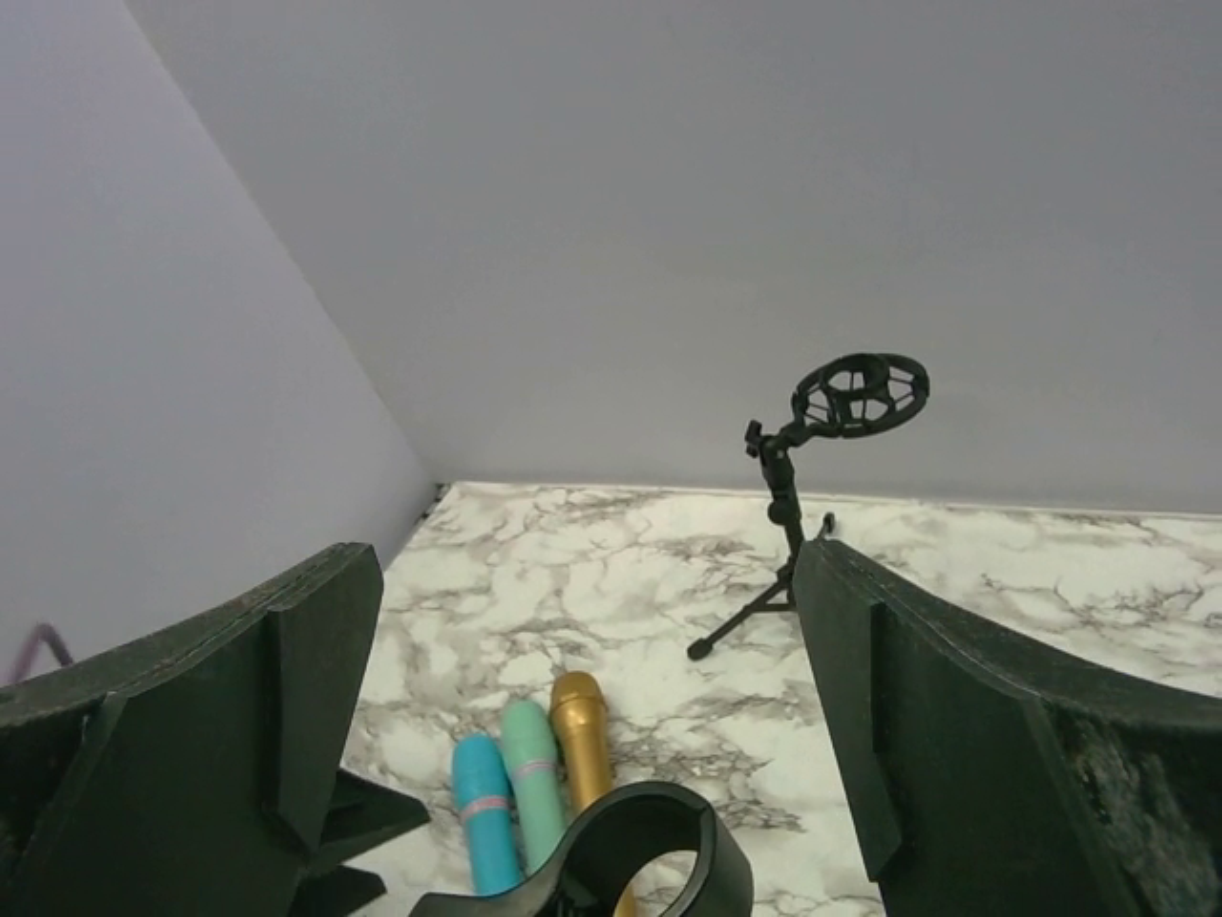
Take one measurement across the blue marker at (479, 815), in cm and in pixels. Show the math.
True size: about 3.7 cm
Opposite edges: (460, 818), (509, 811)
Apparent size = sqrt((509 - 460)^2 + (818 - 811)^2) = 49 px
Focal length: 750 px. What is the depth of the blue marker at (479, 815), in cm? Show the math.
Distance = focal length * true size / apparent size = 750 * 3.7 / 49 = 56.6 cm
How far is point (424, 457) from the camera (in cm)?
100.7
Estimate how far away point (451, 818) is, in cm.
60.9
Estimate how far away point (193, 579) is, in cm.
74.4
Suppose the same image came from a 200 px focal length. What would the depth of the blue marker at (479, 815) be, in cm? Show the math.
Distance = focal length * true size / apparent size = 200 * 3.7 / 49 = 15.1 cm
